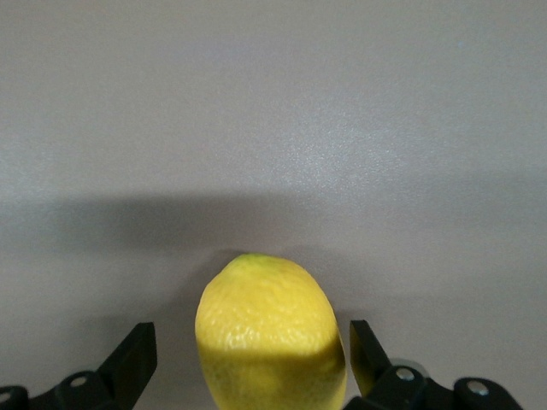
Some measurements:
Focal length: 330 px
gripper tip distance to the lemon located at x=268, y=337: 4.0 cm.
